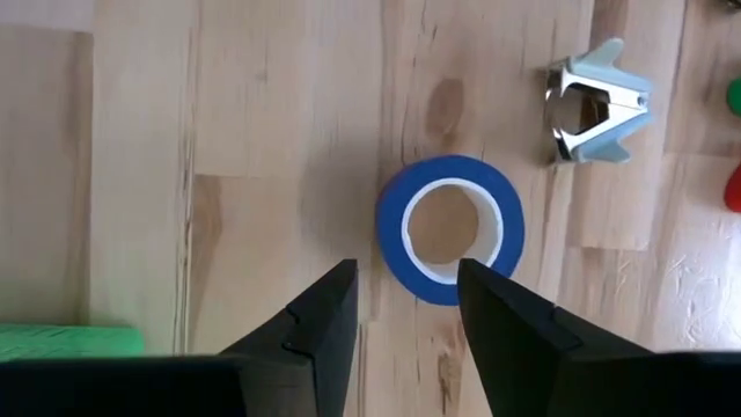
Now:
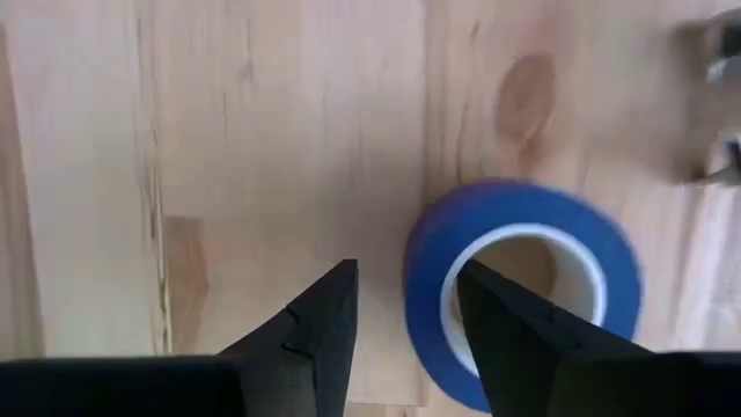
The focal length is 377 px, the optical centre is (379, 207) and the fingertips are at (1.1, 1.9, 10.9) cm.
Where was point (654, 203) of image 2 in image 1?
[527, 178]
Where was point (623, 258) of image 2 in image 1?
[514, 202]
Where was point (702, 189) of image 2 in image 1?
[554, 170]
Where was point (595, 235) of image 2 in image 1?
[495, 186]
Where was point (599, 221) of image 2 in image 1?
[497, 177]
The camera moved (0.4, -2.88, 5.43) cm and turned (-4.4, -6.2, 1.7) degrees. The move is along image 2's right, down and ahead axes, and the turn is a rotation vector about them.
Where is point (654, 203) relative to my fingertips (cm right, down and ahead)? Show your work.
Same point in image 1: (527, 178)
Lens distortion: small
Without the rotation = (527, 178) rotated by (4.4, 6.2, -1.7) degrees = (577, 141)
Parallax in x = 577 - 654 = -77 px
Pixels from centre = 577 - 379 = 198 px
Depth = (focal length * move right - pixels from centre * move ahead) / parallax = (377 * 0.4 - 198 * 5.43) / (-77) = (150.8 - 1075.14) / (-77) = -924.34 / (-77) = 12.0 cm
Right of the camera ≈ 8.9 cm
Down from the camera ≈ -0.1 cm
Offset = (right, down, depth) - fingertips = (8.9, -0.1, 12.0) - (1.1, 1.9, 10.9) = (7.8, -2.0, 1.1) cm
Between the fingers? no
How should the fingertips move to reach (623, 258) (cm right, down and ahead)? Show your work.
Same point in image 1: (514, 202)
Lens distortion: small
Without the rotation = (514, 202) rotated by (4.4, 6.2, -1.7) degrees = (562, 167)
Parallax in y = 167 - 258 = -91 px
Pixels from centre = 167 - 207 = -40 px
Depth = (focal length * move down - pixels from centre * move ahead) / parallax = (377 * (-2.88) - (-40) * 5.43) / (-91) = (-1085.76 - (-217.2)) / (-91) = -868.56 / (-91) = 9.5 cm
Right of the camera = (x - centre x) * depth / focal length = (623 - 379) * 9.5 / 377 = 6.1 cm
Down from the camera = (y - centre y) * depth / focal length = (258 - 207) * 9.5 / 377 = 1.3 cm
Offset = (right, down, depth) - fingertips = (6.1, 1.3, 9.5) - (1.1, 1.9, 10.9) = (5.0, -0.6, -1.4) cm
Between the fingers? no
